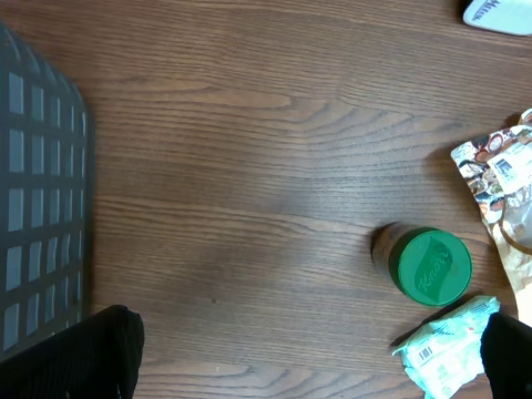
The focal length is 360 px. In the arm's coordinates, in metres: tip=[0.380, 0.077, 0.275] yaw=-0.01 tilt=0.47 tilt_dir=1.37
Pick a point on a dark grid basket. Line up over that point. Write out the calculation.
Dark grid basket: pixel (23, 129)
Spot straight below the gripper: (282, 233)
Offset right in the image ≈ -0.165 m
Offset up in the image ≈ 0.077 m
Image right, in the arm's axes = (cos(yaw), sin(yaw)) = (cos(-0.01), sin(-0.01)) = (1.000, -0.010)
Image up, in the arm's axes = (-sin(yaw), cos(yaw)) = (0.010, 1.000)
Move = offset right × image right + offset up × image up = -0.165 × (1.000, -0.010) + 0.077 × (0.010, 1.000) = (-0.164, 0.079) m
Goal = tip + move = (0.380, 0.077) + (-0.164, 0.079) = (0.216, 0.156) m
Distance to move = √((-0.164)² + 0.079²) = 0.182 m
Lined up already (within 0.02 m)? 0.182 ≥ 0.02, so no
